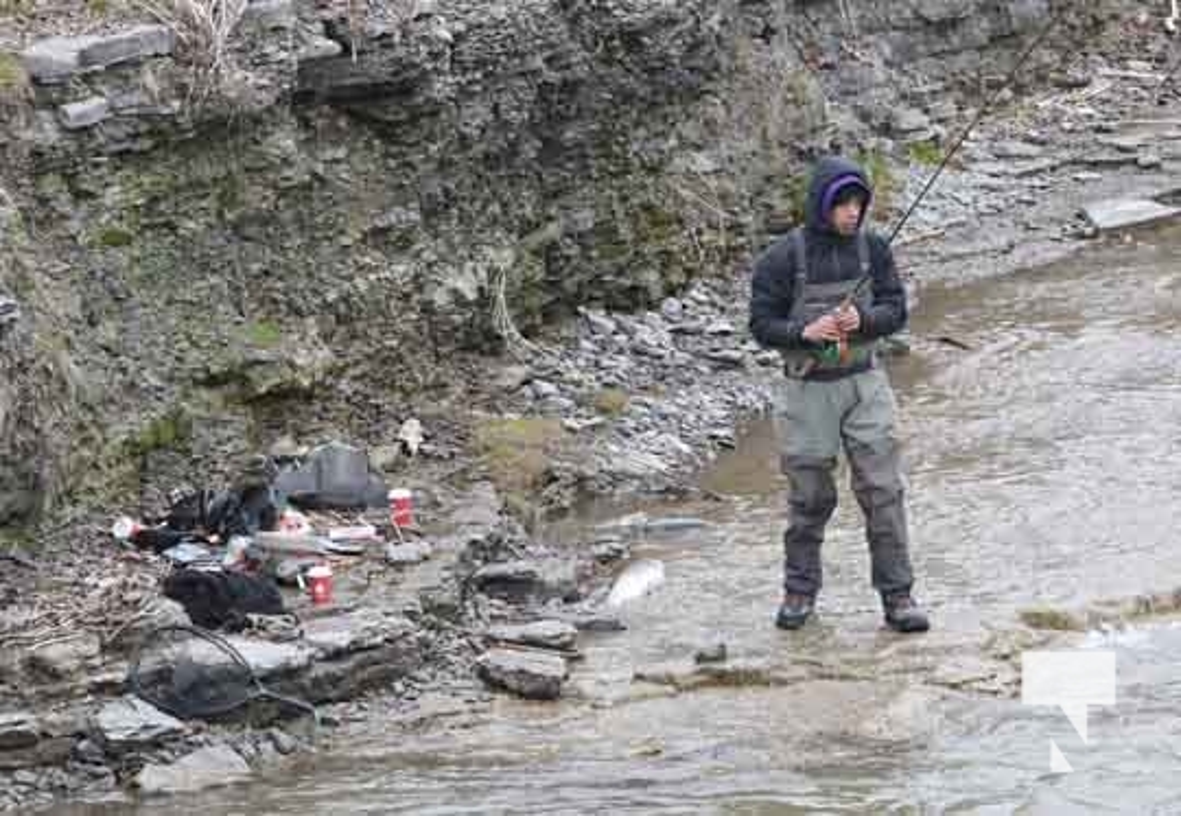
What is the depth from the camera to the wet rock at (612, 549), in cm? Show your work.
Edges: (590, 551), (630, 548)
Physical span across the line of sight ≈ 19.8 cm
Span in pixels = √((630 − 590)² + (551 − 548)²) = 40 px
Focal length ≈ 3350 px
Depth = focal length × physical span ÷ span in pixels = 3350 × 19.8 ÷ 40 = 1658.2 cm
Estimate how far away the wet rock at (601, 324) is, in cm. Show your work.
Edges: (582, 309), (612, 335)
Physical span across the line of sight ≈ 26.3 cm
Span in pixels = √((612 − 582)² + (335 − 309)²) = 40 px
Depth = focal length × physical span ÷ span in pixels = 3350 × 26.3 ÷ 40 = 2202.6 cm
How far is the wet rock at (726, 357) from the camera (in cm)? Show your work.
Edges: (702, 352), (745, 361)
Physical span across the line of sight ≈ 29.4 cm
Span in pixels = √((745 − 702)² + (361 − 352)²) = 44 px
Depth = focal length × physical span ÷ span in pixels = 3350 × 29.4 ÷ 44 = 2238.4 cm
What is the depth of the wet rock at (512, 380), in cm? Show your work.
Edges: (492, 382), (532, 374)
Physical span across the line of sight ≈ 24.6 cm
Span in pixels = √((532 − 492)² + (382 − 374)²) = 41 px
Depth = focal length × physical span ÷ span in pixels = 3350 × 24.6 ÷ 41 = 2010.0 cm
